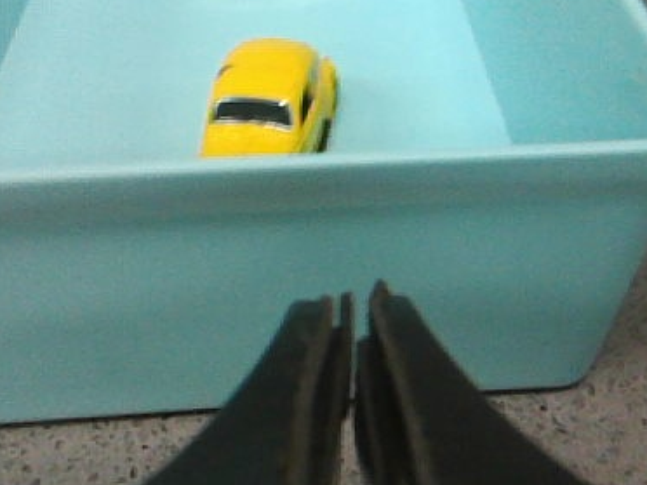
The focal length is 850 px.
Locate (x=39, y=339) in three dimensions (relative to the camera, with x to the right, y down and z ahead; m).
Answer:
(-0.072, 0.024, 0.225)

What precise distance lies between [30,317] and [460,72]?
0.230 metres

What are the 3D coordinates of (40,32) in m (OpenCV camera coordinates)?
(-0.136, -0.101, 0.408)

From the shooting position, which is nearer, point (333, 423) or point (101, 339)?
point (333, 423)

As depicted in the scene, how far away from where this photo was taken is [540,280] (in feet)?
0.714

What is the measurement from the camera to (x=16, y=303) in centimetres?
21.3

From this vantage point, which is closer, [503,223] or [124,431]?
[503,223]

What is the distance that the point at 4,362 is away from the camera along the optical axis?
0.759 ft

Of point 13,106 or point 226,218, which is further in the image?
point 13,106

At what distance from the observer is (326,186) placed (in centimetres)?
18.6

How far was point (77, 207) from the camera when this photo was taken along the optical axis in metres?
0.187

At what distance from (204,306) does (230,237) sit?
0.091ft

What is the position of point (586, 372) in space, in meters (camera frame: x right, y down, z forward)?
(0.079, 0.039, 0.259)

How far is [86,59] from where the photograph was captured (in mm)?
391

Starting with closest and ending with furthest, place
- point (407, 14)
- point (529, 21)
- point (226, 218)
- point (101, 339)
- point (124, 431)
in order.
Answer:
point (226, 218) < point (101, 339) < point (124, 431) < point (529, 21) < point (407, 14)

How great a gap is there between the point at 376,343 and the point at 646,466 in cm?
16.4

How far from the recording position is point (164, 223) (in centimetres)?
19.3

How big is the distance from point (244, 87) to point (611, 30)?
0.428ft

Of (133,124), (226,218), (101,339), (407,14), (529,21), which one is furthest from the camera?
(407,14)

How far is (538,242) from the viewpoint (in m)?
0.205

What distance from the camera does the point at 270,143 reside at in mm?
296

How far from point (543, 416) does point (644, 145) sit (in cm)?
10.2

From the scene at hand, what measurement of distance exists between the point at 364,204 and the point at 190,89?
20.3cm
